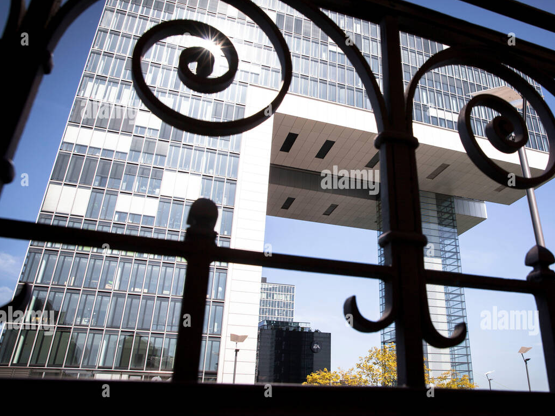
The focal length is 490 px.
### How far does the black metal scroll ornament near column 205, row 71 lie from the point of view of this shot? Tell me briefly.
Around 1082mm.

